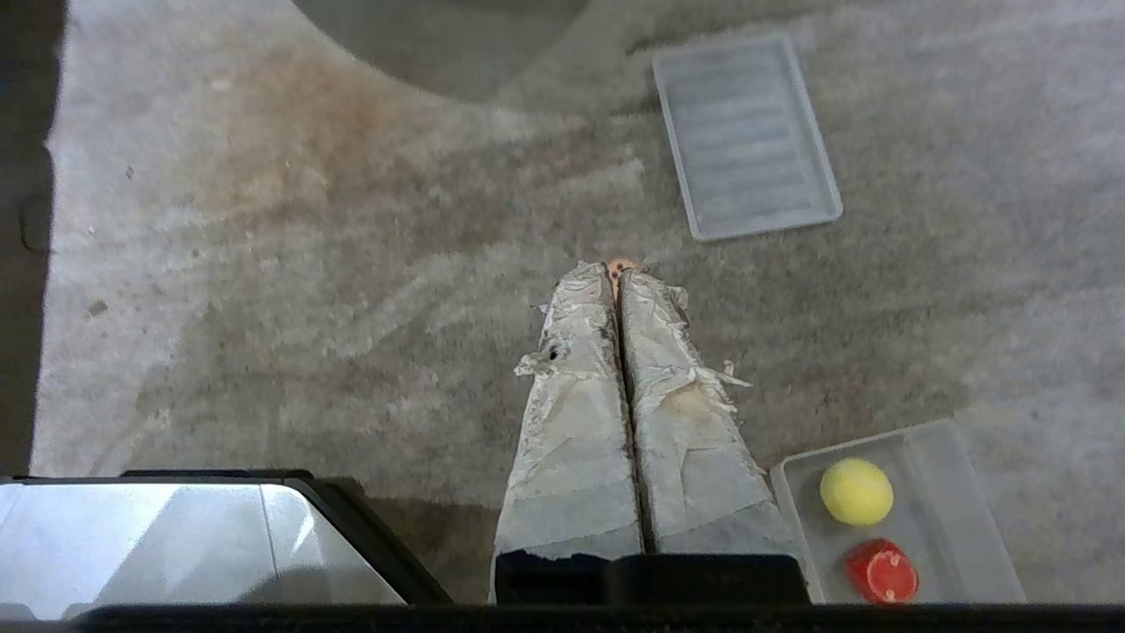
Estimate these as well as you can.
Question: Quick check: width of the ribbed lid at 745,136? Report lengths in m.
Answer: Roughly 0.18 metres.

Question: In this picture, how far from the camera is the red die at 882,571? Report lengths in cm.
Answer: Roughly 53 centimetres.

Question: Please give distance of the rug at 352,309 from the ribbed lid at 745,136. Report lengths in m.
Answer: Roughly 0.53 metres.

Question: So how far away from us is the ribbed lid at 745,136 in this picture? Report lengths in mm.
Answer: Roughly 710 millimetres.

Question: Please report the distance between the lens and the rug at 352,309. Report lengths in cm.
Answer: Roughly 69 centimetres.

